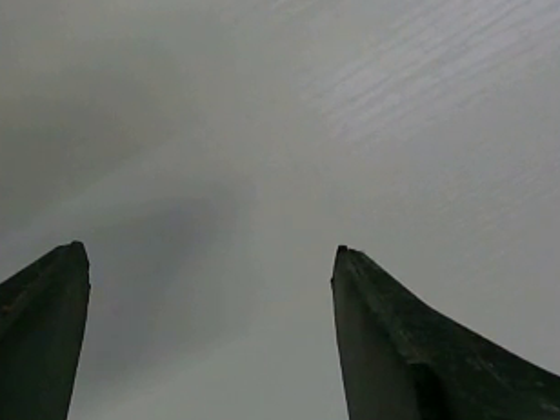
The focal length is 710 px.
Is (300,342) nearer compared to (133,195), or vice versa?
(133,195)

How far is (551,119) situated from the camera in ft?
0.72

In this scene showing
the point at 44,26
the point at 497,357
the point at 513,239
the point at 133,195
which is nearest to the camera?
the point at 497,357

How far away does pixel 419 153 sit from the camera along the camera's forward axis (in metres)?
0.21

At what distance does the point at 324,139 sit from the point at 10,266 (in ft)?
0.31

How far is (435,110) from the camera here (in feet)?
0.68

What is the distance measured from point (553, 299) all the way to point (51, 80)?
0.595 feet

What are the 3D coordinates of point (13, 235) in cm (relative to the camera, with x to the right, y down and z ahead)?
(-7.1, 0.7, 18.8)

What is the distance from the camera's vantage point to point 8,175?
0.18 metres

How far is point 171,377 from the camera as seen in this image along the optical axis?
22.2cm

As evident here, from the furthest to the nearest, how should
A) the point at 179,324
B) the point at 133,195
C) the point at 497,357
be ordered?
the point at 179,324
the point at 133,195
the point at 497,357

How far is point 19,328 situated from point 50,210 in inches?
3.54

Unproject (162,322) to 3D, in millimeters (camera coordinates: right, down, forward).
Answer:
(-35, 33, 212)

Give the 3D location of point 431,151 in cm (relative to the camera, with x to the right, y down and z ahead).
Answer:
(4.5, -1.7, 21.2)

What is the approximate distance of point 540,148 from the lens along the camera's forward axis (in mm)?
222

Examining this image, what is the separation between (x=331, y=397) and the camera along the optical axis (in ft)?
0.80

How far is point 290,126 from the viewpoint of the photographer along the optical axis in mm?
196

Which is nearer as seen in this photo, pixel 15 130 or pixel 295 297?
pixel 15 130

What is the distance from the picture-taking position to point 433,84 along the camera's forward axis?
203mm

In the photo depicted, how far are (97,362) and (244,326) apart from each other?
0.149ft

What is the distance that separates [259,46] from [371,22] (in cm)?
3.1

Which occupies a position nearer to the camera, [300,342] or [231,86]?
[231,86]

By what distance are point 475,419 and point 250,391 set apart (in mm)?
177
